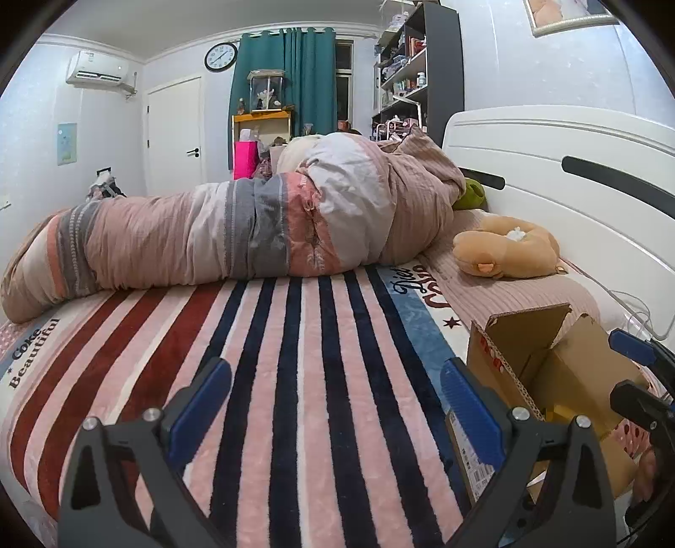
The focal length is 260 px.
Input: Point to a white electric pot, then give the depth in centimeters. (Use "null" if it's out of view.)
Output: null
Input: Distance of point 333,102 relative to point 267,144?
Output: 87 cm.
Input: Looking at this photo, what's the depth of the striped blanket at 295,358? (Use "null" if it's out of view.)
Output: 41 cm.
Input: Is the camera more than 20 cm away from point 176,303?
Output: Yep.
